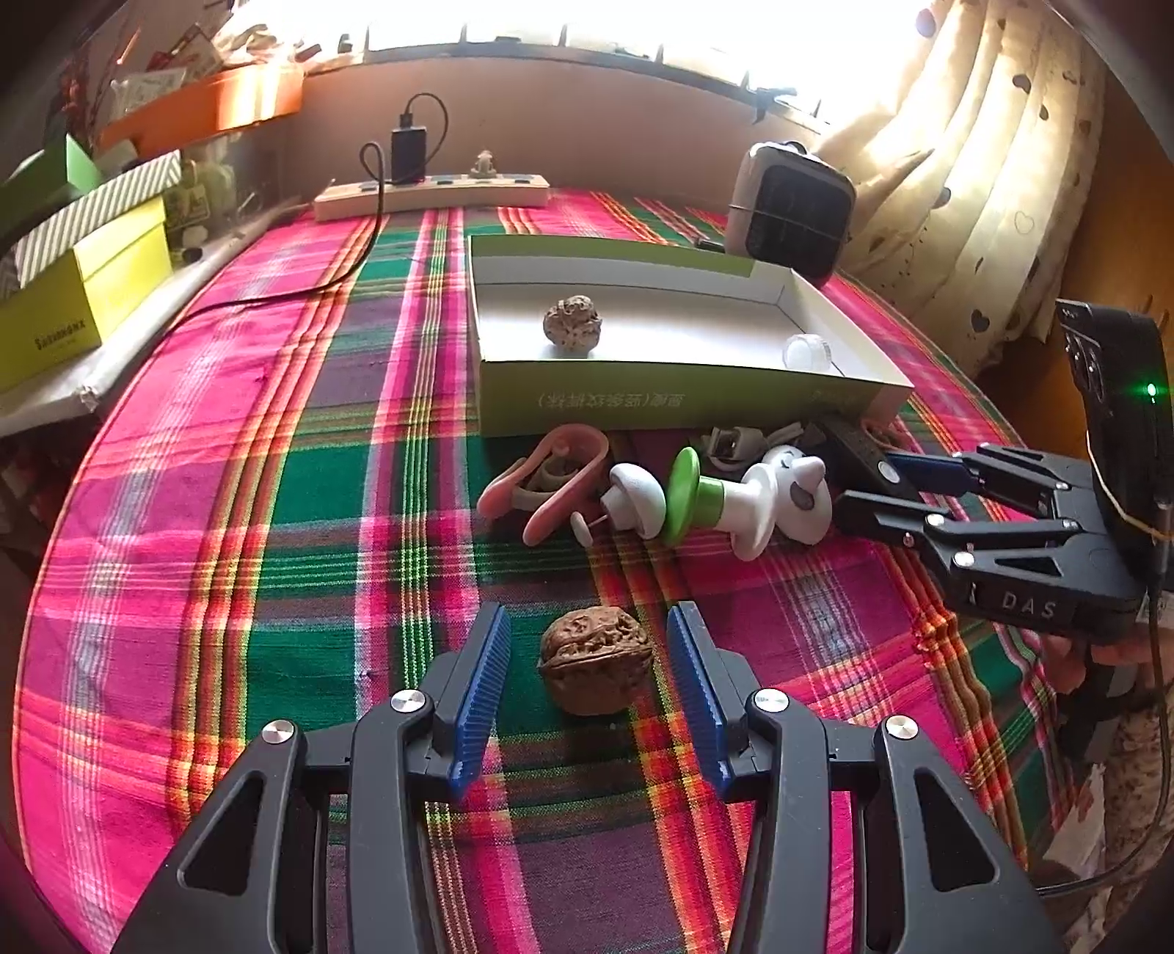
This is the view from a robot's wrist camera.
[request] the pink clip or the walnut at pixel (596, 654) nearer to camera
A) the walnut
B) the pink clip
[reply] A
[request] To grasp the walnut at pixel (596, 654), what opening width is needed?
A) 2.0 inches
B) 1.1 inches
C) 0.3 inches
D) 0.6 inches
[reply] B
